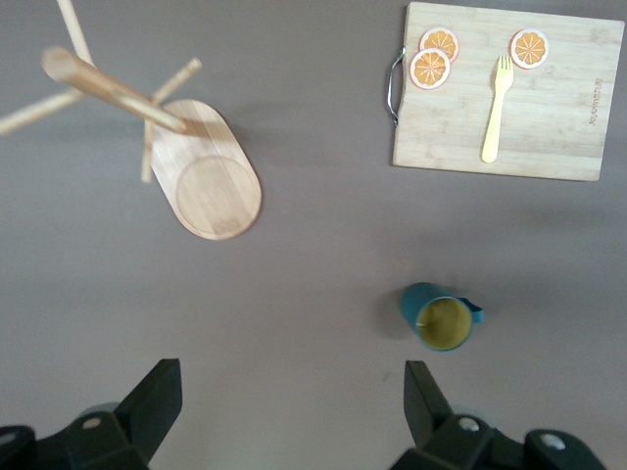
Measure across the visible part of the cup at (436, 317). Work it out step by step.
Actual size ≈ 11.0 cm
Opposite edges: (402, 300), (469, 334)
Size in the image = sqrt((469 - 402)^2 + (334 - 300)^2) = 75 px
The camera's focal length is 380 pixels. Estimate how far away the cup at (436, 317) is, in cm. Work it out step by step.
Depth = focal length * actual size / size in the image = 380 * 11.0 / 75 = 55.7 cm
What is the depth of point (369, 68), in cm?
57.7
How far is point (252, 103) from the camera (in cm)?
57.7
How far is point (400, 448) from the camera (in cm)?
65.9
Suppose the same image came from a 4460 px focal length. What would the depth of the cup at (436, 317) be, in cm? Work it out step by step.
Depth = focal length * actual size / size in the image = 4460 * 11.0 / 75 = 654.1 cm
